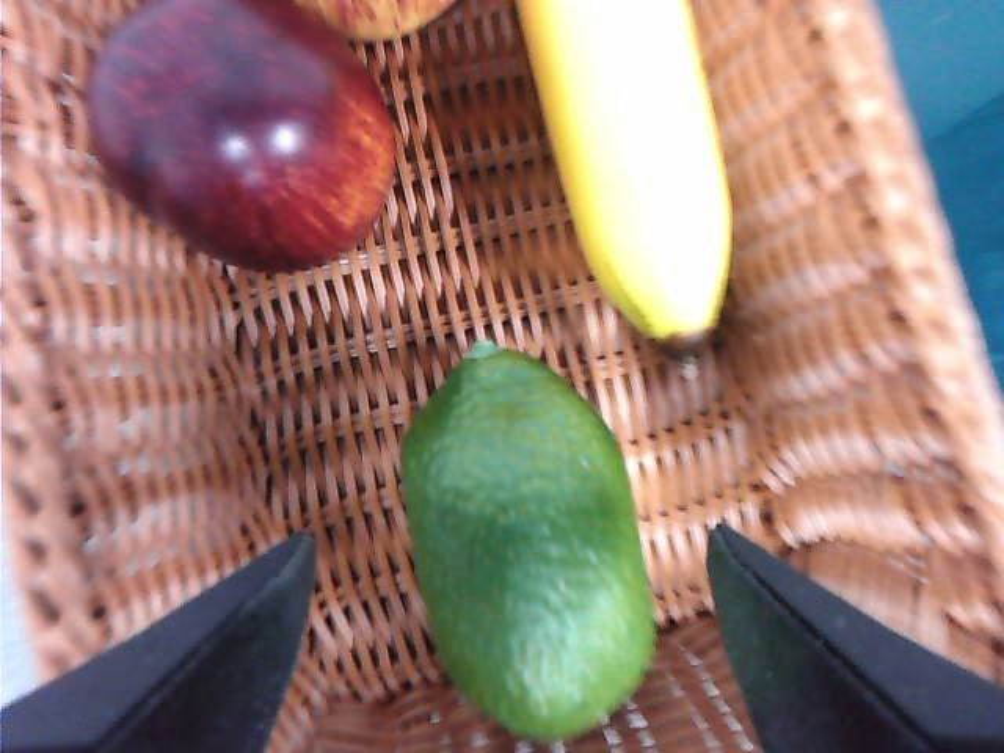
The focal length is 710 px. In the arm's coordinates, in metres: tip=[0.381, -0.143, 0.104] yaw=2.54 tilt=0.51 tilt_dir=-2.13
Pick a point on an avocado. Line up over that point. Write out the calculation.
Avocado: pixel (526, 540)
Spot straight below the gripper: (521, 541)
Offset right in the image ≈ 0.001 m
Offset up in the image ≈ 0.001 m
Image right, in the arm's axes = (cos(yaw), sin(yaw)) = (cos(2.54), sin(2.54)) = (-0.824, 0.566)
Image up, in the arm's axes = (-sin(yaw), cos(yaw)) = (-0.566, -0.824)
Move = offset right × image right + offset up × image up = 0.001 × (-0.824, 0.566) + 0.001 × (-0.566, -0.824) = (-0.001, 0.000) m
Goal = tip + move = (0.381, -0.143) + (-0.001, 0.000) = (0.380, -0.143) m
Distance to move = √((-0.001)² + 0.000²) = 0.001 m
Lined up to begin with (within 0.02 m)? 0.001 < 0.02, so yes
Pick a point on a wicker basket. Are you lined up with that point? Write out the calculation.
Wicker basket: pixel (814, 392)
Spot straight below the gripper: (521, 541)
Offset right in the image ≈ 0.070 m
Offset up in the image ≈ 0.032 m
Image right, in the arm's axes = (cos(yaw), sin(yaw)) = (cos(2.54), sin(2.54)) = (-0.824, 0.566)
Image up, in the arm's axes = (-sin(yaw), cos(yaw)) = (-0.566, -0.824)
Move = offset right × image right + offset up × image up = 0.070 × (-0.824, 0.566) + 0.032 × (-0.566, -0.824) = (-0.076, 0.013) m
Goal = tip + move = (0.381, -0.143) + (-0.076, 0.013) = (0.305, -0.130) m
Distance to move = √((-0.076)² + 0.013²) = 0.077 m
Lined up (within 0.02 m)? 0.077 ≥ 0.02, so no
